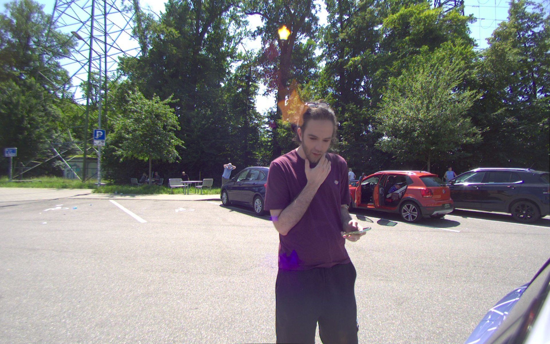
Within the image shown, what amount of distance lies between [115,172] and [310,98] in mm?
34234

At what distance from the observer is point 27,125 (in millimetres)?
27298

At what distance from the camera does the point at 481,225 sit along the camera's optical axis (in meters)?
7.81

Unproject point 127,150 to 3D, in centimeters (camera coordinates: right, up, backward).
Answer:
(-863, 103, -1708)

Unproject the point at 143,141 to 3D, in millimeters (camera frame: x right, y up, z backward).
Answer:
(-8727, 1812, -19359)

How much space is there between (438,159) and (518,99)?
8.09 meters

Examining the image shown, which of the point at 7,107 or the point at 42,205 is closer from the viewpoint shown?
the point at 42,205

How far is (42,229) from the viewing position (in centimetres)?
685

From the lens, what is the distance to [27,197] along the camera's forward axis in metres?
14.2

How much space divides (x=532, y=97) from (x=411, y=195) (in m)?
22.6

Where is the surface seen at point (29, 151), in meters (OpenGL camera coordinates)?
(-23.61, 1.60, -27.75)

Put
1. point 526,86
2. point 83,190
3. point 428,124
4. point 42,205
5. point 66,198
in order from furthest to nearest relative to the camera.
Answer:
point 526,86, point 83,190, point 428,124, point 66,198, point 42,205

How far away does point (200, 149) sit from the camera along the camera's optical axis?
87.6ft

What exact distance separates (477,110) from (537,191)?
15.4 m

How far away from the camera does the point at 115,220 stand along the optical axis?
8.04m

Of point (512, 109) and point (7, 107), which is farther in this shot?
point (7, 107)

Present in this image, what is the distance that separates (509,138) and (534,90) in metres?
8.88

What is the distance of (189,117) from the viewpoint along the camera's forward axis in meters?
28.0

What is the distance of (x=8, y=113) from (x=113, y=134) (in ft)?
28.0

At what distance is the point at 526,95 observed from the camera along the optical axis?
23120 millimetres

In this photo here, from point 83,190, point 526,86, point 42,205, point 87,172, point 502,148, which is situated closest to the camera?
point 42,205

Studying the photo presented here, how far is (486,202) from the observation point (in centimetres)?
913

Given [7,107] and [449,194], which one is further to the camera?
[7,107]
